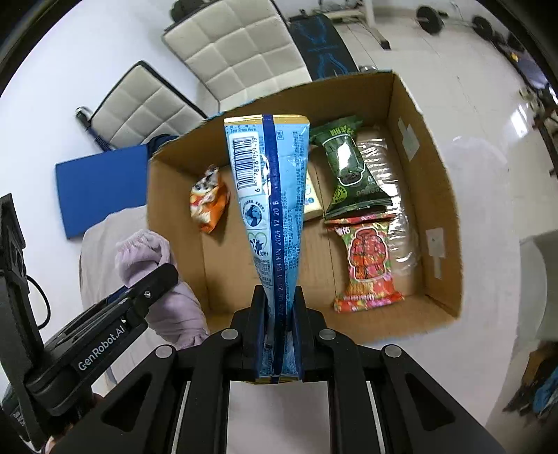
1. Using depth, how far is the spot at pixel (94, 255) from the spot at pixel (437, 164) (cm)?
Looks like 79.0 cm.
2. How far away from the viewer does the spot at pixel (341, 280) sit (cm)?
Depth: 26.1 cm.
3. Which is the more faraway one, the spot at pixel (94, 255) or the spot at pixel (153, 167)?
The spot at pixel (94, 255) sits farther back.
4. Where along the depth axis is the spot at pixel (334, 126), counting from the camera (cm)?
22.7 cm or so.
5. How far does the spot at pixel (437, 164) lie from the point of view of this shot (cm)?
Its depth is about 14.4 cm.
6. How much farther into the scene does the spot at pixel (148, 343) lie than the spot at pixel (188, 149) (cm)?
Around 11.4 cm, I think.
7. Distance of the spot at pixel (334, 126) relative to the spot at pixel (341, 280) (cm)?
Estimated: 19.1 cm.
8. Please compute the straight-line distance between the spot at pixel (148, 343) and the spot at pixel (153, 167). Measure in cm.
38.2 cm or so.
